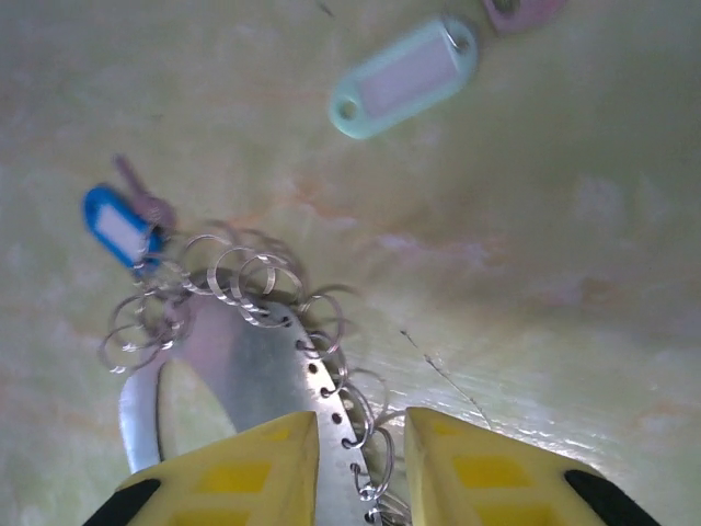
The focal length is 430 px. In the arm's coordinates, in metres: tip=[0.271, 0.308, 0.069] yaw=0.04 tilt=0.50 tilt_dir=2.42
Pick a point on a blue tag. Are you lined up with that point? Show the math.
Blue tag: at (115, 225)
Going straight down, the gripper lands at: (421, 355)
Error right in the image ≈ -0.128 m
Error up in the image ≈ 0.046 m
Image right, in the arm's axes = (cos(yaw), sin(yaw)) = (cos(0.04), sin(0.04)) = (0.999, 0.040)
Image up, in the arm's axes = (-sin(yaw), cos(yaw)) = (-0.040, 0.999)
Move = error right * image right + error up * image up = -0.128 * (0.999, 0.040) + 0.046 * (-0.040, 0.999) = (-0.130, 0.041) m
New position = tip + move = (0.271, 0.308) + (-0.130, 0.041) = (0.141, 0.349) m
Distance to move = sqrt((-0.130)^2 + 0.041^2) = 0.136 m
Lined up (within 0.02 m)? 0.136 >= 0.02, so no
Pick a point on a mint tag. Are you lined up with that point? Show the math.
Mint tag: at (405, 77)
Going straight down, the gripper lands at: (421, 355)
Error right in the image ≈ -0.002 m
Error up in the image ≈ 0.089 m
Image right, in the arm's axes = (cos(yaw), sin(yaw)) = (cos(0.04), sin(0.04)) = (0.999, 0.040)
Image up, in the arm's axes = (-sin(yaw), cos(yaw)) = (-0.040, 0.999)
Move = error right * image right + error up * image up = -0.002 * (0.999, 0.040) + 0.089 * (-0.040, 0.999) = (-0.006, 0.089) m
New position = tip + move = (0.271, 0.308) + (-0.006, 0.089) = (0.265, 0.397) m
Distance to move = sqrt((-0.006)^2 + 0.089^2) = 0.089 m
Lined up (within 0.02 m)? 0.089 >= 0.02, so no
